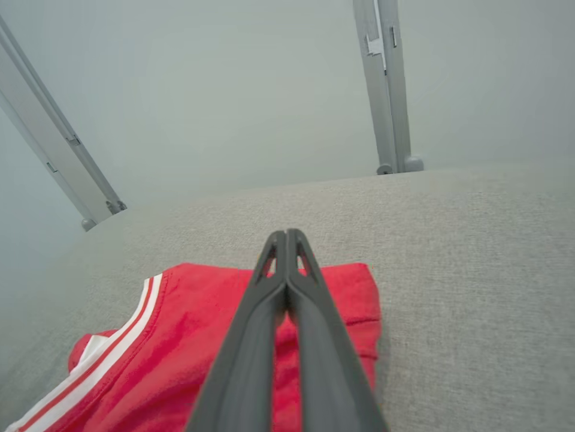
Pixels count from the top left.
1. If I drew a straight line from point (238, 120) to point (132, 203), how long would it be in inches? Tell me briefly.
I get 24.4 in.
2. What's the distance to the garment @ (192, 335) from the camera position in inches? Tell me briefly.
Around 7.7 in.
3. how far away is point (238, 120) from the camera in this shot
In inches, please. Tell me briefly.
The depth is 29.7 in.
